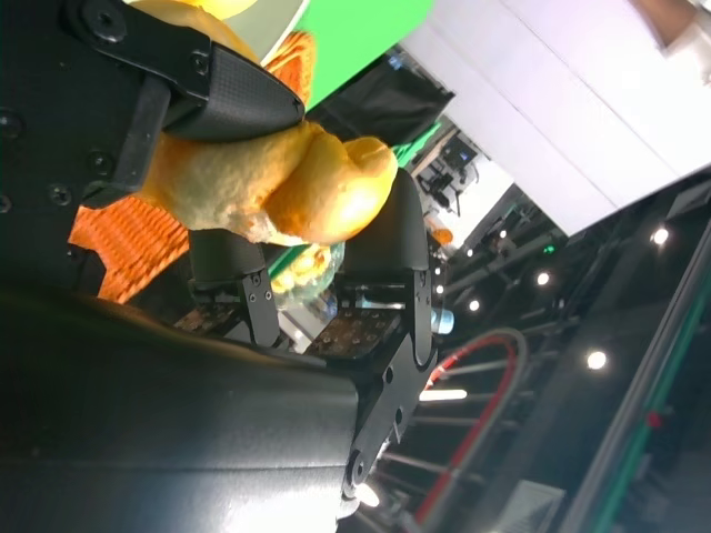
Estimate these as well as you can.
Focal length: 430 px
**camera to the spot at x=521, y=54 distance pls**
2.17 m

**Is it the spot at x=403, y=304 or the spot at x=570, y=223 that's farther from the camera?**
The spot at x=570, y=223

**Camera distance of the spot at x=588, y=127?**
2.22 m

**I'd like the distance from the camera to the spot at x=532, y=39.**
2.08 m

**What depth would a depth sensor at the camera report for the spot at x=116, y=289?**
0.39 m

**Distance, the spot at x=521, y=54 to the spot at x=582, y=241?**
3.49 m

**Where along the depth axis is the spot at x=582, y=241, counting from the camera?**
5.06 m

